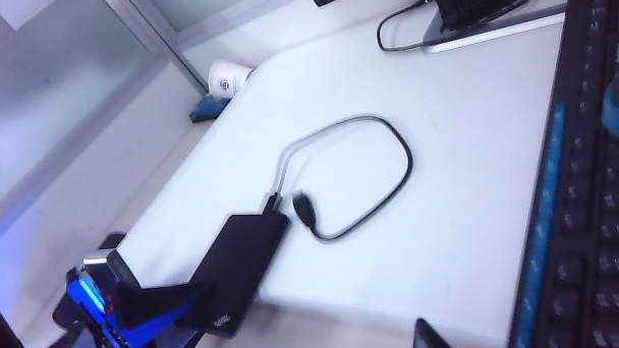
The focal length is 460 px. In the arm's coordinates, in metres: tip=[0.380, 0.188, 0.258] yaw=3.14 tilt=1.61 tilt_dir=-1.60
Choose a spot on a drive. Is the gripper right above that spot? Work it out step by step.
Drive: at (243, 251)
Spot straight below the gripper: below the image
Offset right in the image ~ -0.152 m
Offset up in the image ~ 0.262 m
Image right, in the arm's axes = (cos(yaw), sin(yaw)) = (cos(3.14), sin(3.14)) = (-1.000, 0.002)
Image up, in the arm's axes = (-sin(yaw), cos(yaw)) = (-0.002, -1.000)
Move = offset right * image right + offset up * image up = -0.152 * (-1.000, 0.002) + 0.262 * (-0.002, -1.000) = (0.151, -0.262) m
New position = tip + move = (0.380, 0.188) + (0.151, -0.262) = (0.531, -0.074) m
Length of the move = sqrt(0.151**2 + (-0.262)**2) = 0.302 m
Lined up (within 0.02 m)? 0.302 >= 0.02, so no
